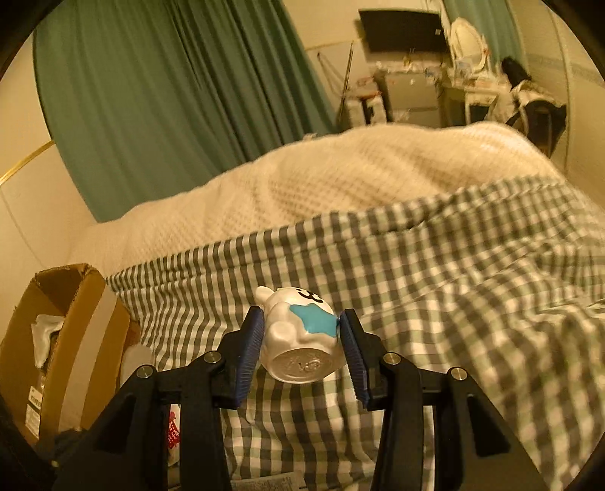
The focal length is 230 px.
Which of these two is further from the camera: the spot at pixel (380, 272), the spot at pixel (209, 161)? the spot at pixel (209, 161)
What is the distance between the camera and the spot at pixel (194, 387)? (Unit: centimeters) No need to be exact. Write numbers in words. six centimetres
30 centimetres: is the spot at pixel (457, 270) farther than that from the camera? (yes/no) no
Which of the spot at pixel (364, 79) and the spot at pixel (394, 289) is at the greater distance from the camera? the spot at pixel (364, 79)
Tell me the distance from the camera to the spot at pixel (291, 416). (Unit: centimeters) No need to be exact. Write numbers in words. fourteen centimetres
